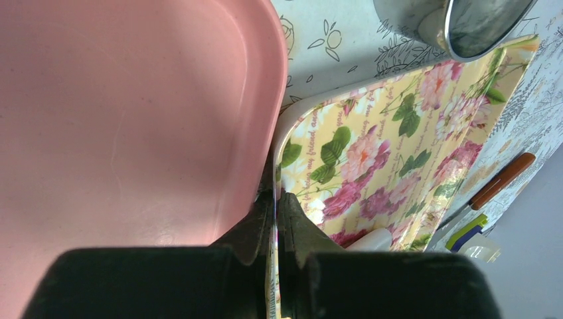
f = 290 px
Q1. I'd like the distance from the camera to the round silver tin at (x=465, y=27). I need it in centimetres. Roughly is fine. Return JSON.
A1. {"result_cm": 12}

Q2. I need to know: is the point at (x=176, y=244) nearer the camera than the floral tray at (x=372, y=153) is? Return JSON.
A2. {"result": true}

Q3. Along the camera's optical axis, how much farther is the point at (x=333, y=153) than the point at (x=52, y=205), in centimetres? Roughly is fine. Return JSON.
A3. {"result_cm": 7}

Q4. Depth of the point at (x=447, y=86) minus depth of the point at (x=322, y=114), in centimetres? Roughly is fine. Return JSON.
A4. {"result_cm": 5}

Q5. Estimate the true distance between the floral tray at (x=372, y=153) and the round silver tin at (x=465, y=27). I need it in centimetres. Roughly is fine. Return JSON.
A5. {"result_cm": 8}

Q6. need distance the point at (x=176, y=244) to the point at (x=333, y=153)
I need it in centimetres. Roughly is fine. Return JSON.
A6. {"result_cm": 9}

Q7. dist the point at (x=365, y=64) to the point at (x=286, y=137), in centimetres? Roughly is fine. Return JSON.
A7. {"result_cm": 6}

